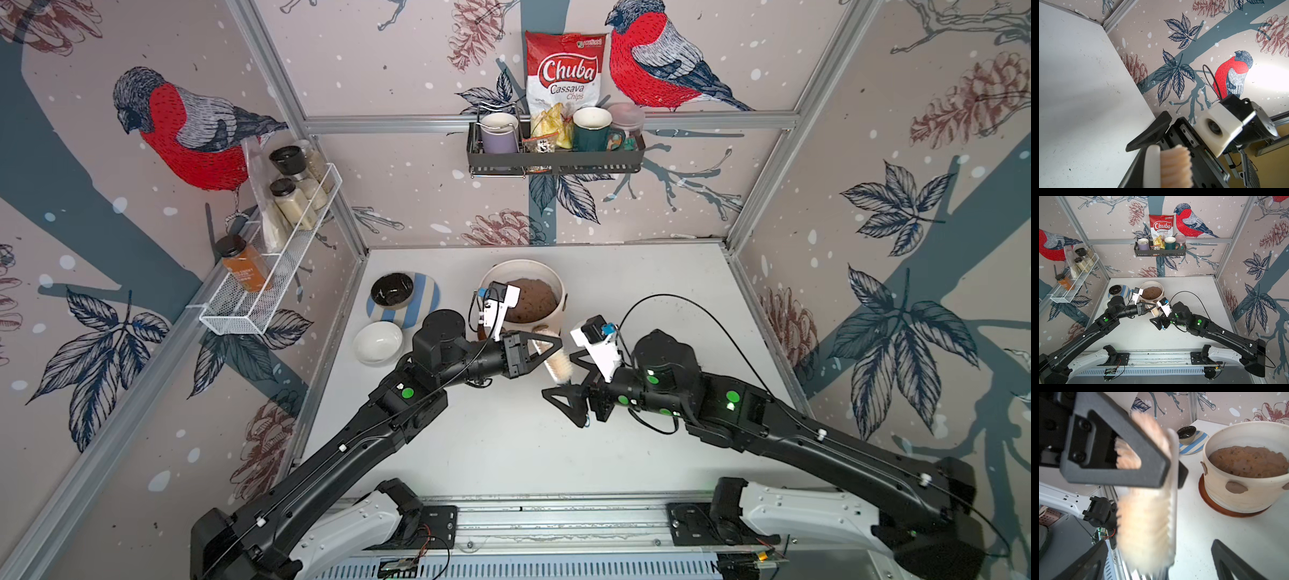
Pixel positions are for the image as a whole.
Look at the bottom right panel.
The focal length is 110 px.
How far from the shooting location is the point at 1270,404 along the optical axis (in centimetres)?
46.4

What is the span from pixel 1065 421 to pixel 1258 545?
427mm

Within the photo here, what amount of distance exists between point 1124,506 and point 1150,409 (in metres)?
0.690

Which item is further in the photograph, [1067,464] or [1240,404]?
[1240,404]

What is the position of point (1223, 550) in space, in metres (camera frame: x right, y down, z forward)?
(0.044, 0.045, 0.082)

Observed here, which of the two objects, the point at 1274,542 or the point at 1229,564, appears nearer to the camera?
the point at 1229,564

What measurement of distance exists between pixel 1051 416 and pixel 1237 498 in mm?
331

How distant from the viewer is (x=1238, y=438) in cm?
34.4

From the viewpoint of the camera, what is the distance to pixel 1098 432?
0.072 meters

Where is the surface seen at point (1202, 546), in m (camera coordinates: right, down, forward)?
(0.114, 0.168, 0.323)

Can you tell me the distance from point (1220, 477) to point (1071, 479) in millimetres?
266

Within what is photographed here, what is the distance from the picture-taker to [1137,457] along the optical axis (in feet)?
0.198

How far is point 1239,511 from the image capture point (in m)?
0.310

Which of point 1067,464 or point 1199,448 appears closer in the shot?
point 1067,464

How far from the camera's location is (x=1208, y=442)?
0.317m

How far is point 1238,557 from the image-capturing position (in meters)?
0.075

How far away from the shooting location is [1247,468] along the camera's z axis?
0.972 ft

